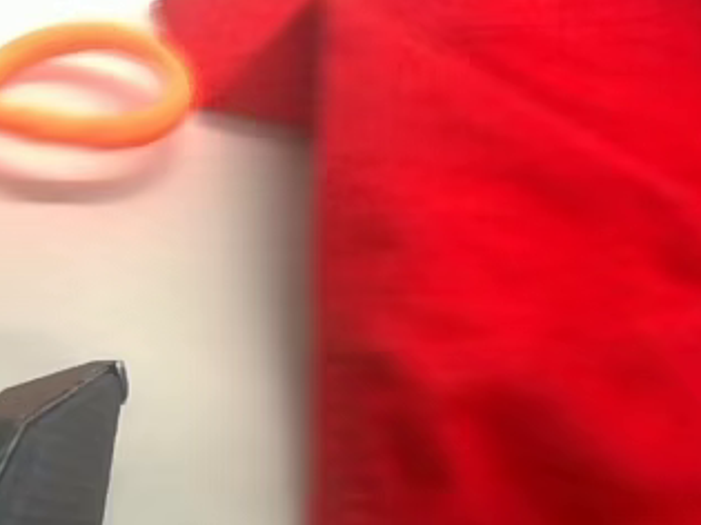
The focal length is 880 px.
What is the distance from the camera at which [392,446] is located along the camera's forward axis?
0.376 ft

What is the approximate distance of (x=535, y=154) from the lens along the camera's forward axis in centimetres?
15.0

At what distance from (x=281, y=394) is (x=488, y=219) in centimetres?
4.4

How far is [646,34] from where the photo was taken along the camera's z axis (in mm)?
185

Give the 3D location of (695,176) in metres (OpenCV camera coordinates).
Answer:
(0.063, -0.015, 0.162)

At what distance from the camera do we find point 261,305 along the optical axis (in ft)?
0.425

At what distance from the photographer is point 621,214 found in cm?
14.7

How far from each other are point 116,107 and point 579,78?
0.087 meters

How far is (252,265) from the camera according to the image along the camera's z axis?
13.4 centimetres

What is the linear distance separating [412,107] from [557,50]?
0.042 meters

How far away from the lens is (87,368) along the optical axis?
0.093 metres

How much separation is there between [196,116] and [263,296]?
3.9cm

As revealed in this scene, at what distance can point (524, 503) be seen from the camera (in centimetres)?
11.0

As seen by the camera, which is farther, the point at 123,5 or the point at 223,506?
the point at 123,5

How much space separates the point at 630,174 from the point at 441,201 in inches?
1.45

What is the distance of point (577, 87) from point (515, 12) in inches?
0.86

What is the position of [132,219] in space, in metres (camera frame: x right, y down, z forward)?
(-0.034, -0.007, 0.137)

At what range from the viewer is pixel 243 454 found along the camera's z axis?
0.115 m

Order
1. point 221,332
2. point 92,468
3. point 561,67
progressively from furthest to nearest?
1. point 561,67
2. point 221,332
3. point 92,468

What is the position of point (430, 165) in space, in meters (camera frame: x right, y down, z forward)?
(0.013, -0.015, 0.143)

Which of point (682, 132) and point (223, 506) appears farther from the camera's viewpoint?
point (682, 132)

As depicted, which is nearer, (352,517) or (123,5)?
(352,517)

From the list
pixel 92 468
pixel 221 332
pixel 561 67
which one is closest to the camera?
pixel 92 468
